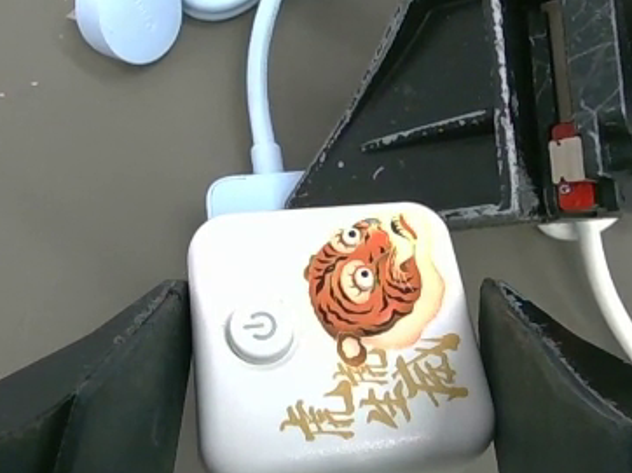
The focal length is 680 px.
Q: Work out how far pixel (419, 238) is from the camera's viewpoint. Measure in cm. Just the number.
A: 14.3
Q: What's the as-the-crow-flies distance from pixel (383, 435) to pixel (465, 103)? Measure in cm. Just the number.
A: 8.4
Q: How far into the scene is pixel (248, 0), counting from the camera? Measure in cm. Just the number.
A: 26.8
